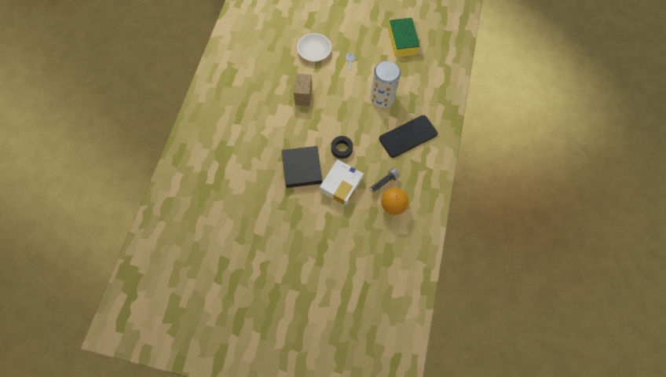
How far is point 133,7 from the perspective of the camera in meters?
2.50

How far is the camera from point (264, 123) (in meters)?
1.30

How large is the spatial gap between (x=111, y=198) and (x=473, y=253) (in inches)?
60.38

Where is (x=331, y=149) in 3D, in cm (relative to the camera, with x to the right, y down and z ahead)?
(-0.3, -9.8, 125.5)

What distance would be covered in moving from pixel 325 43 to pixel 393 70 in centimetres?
26.1

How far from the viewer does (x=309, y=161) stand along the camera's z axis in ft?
4.06

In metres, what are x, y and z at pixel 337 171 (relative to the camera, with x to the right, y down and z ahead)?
(0.011, -0.041, 1.218)

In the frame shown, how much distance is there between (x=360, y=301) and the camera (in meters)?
1.13

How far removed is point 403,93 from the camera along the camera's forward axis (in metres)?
1.34

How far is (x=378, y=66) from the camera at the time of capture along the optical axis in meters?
1.23

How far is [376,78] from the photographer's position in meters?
1.22

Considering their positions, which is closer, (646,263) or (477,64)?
(646,263)

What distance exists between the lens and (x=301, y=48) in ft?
4.53

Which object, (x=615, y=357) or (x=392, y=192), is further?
(x=615, y=357)

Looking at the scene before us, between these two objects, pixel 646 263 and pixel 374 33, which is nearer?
pixel 374 33

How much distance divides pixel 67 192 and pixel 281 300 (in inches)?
56.54

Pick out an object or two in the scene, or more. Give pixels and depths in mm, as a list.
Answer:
- sponge (404, 37): 1367 mm
- phone (408, 136): 1285 mm
- box (301, 166): 1230 mm

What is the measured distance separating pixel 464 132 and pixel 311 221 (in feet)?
4.24
